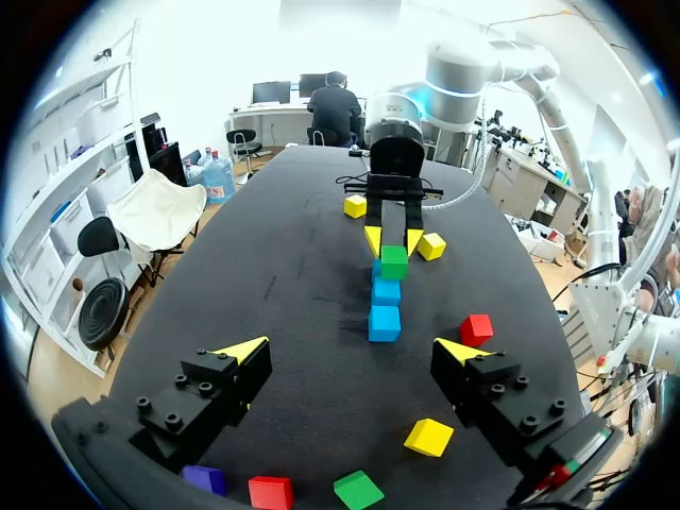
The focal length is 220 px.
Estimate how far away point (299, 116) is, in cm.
261.6
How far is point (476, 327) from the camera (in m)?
0.225
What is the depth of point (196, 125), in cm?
159.9
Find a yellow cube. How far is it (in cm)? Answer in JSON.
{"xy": [430, 247], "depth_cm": 32.8}
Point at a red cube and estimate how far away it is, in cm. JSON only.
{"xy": [475, 328], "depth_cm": 22.4}
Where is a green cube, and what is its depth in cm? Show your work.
Position in the image: (395, 257)
Opposite edges: (394, 245), (394, 279)
Size in pixels = 279 - 245 = 34 px
Physical size ≈ 4.1 cm
Depth = focal length × physical size / size in pixels = 220 × 4.1 / 34 = 26.5 cm
